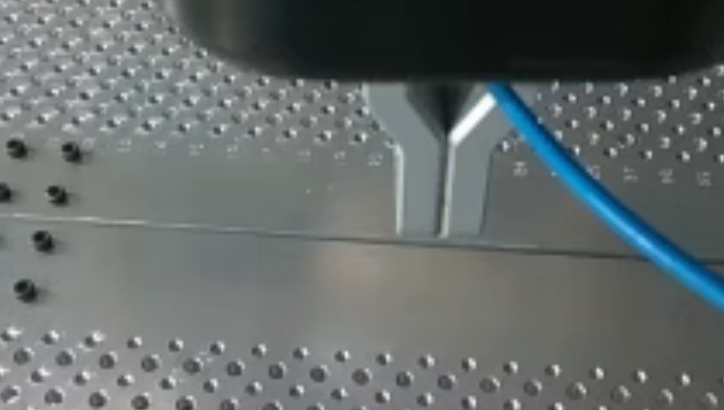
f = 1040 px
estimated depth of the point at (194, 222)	547 millimetres
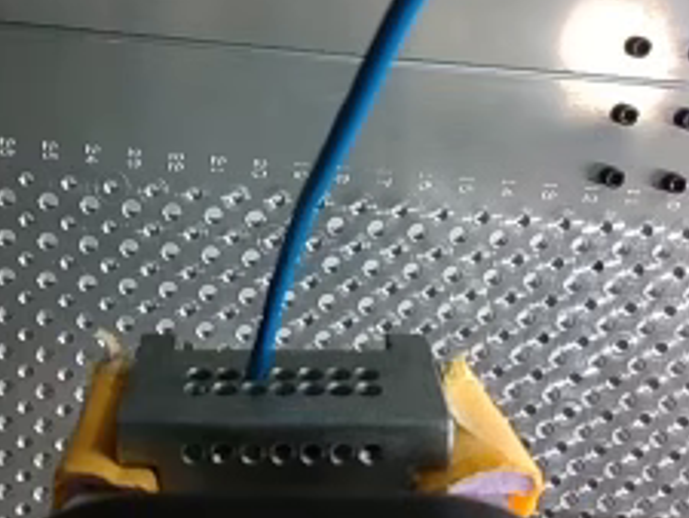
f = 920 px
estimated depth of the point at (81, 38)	412 millimetres
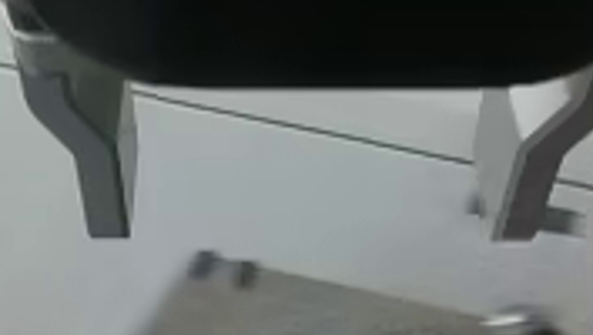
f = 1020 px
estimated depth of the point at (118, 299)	1209 millimetres
